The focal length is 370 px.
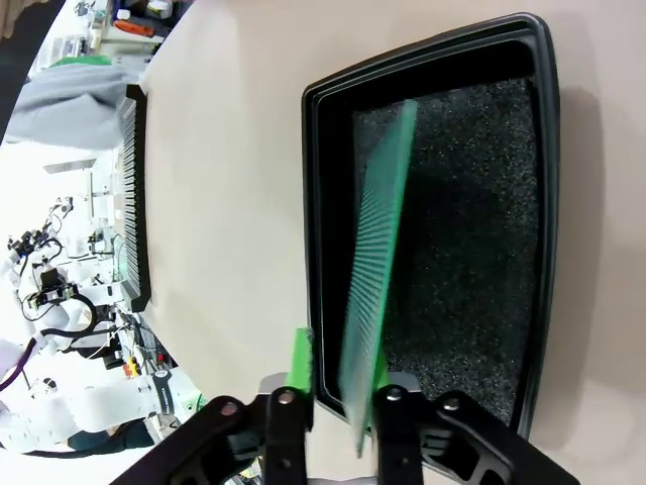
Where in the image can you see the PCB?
[379, 263]

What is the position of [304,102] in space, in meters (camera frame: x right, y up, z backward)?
(-0.011, 0.082, -0.191)

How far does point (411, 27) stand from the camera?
16.3cm

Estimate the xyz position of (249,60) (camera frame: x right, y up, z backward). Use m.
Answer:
(-0.068, 0.174, -0.297)

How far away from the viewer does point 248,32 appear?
0.973ft

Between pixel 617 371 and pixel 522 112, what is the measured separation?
110mm

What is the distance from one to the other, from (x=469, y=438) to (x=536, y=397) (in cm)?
5.3

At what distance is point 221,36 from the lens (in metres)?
0.345

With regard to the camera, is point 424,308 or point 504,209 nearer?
point 504,209

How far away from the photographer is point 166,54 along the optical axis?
1.745ft

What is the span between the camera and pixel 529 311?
5.01 inches

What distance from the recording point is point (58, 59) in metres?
3.454

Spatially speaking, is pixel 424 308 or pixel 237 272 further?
pixel 237 272

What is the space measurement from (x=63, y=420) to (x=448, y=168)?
101.0 cm

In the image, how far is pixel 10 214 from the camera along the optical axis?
9.281 feet

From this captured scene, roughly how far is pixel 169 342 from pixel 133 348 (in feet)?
5.425

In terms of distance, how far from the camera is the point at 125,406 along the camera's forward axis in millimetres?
780

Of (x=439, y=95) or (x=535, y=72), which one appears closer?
(x=535, y=72)
